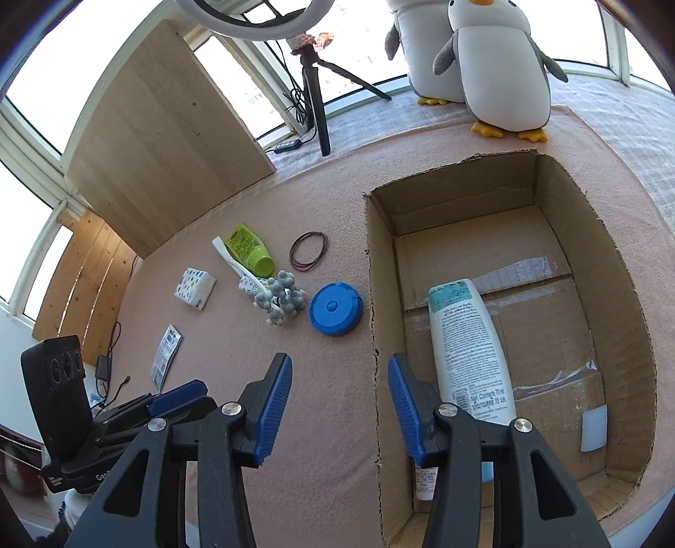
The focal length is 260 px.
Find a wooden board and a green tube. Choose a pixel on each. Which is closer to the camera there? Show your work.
Wooden board: pixel (160, 152), depth ≈ 38.1 cm
Green tube: pixel (250, 249), depth ≈ 32.5 cm
Compare the depths: 32.5 < 38.1
Answer: green tube
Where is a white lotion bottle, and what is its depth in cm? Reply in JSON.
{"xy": [468, 350], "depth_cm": 14.5}
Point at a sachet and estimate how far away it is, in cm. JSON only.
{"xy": [167, 362], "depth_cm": 33.2}
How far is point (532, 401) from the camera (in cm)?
13.1
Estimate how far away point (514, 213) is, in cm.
19.2
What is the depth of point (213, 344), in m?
0.305
